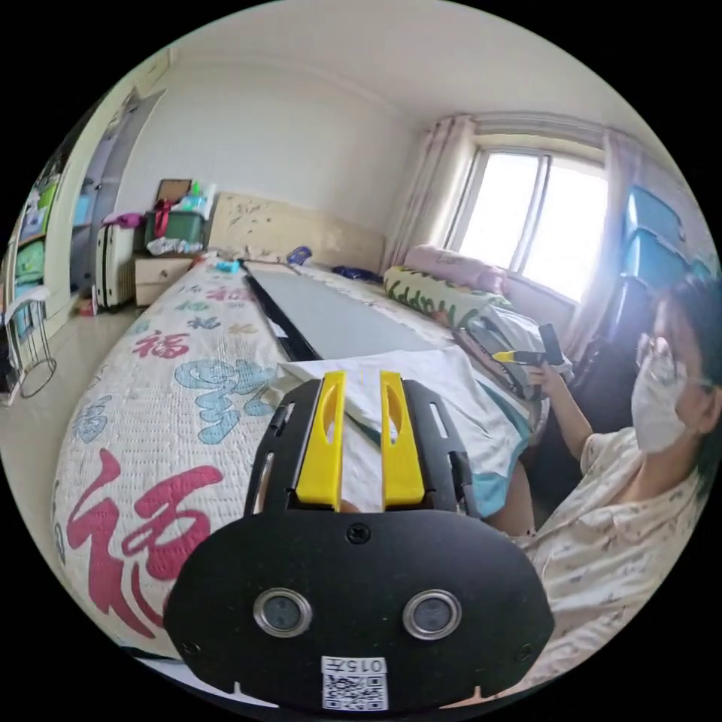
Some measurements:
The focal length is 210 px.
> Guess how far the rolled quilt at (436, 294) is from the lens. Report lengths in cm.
roughly 219.4 cm
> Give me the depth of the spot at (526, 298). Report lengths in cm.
roughly 224.5 cm
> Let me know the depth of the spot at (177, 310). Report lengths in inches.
roughly 28.9 in
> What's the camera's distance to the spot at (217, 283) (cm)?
roughly 126.8 cm
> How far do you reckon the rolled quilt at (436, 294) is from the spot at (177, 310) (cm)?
roughly 229.7 cm
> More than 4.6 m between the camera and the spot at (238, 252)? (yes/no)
no
